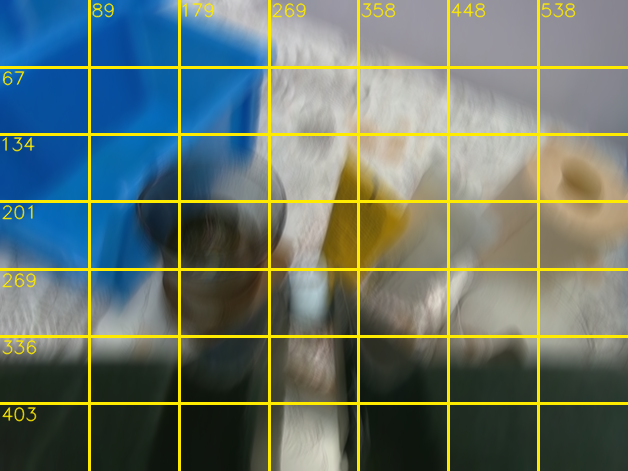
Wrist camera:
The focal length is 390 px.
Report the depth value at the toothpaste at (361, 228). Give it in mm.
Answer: Maybe 209 millimeters.
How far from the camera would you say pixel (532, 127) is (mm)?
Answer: The depth is 551 millimeters.
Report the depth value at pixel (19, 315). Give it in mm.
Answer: Its depth is about 295 millimeters.
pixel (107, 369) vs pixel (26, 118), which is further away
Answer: Pixel (26, 118) sits farther back.
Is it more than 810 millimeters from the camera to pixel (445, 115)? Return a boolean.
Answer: false
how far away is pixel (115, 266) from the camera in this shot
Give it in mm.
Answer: It's 256 millimeters away.
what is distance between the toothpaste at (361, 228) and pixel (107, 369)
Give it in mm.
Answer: Roughly 182 millimeters.
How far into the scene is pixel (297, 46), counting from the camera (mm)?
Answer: It's 551 millimeters away.
